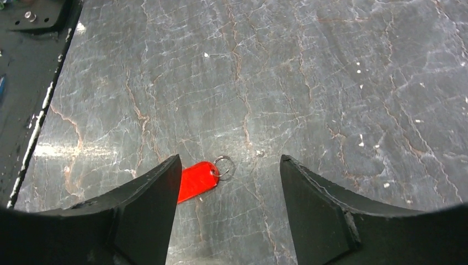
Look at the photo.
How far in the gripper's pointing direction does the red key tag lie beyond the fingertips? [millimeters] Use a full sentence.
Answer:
The axial distance from the jaws to the red key tag is 8 millimeters.
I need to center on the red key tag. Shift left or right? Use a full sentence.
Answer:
From the hand's current position, the red key tag is to the left.
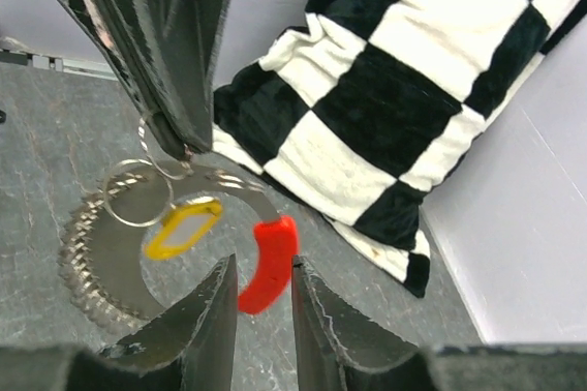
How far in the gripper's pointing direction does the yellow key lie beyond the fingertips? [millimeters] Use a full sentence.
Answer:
The axial distance from the jaws to the yellow key is 24 millimeters.
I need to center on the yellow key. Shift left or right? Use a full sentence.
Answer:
From the hand's current position, the yellow key is to the left.
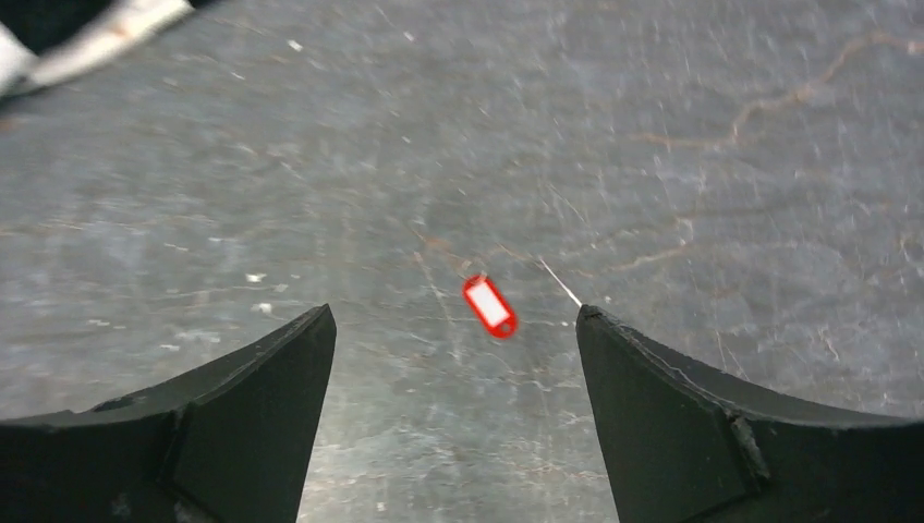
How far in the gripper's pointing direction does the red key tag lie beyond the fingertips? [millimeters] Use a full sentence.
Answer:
The axial distance from the jaws to the red key tag is 100 millimeters.
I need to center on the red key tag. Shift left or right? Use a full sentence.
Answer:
From the hand's current position, the red key tag is to the right.
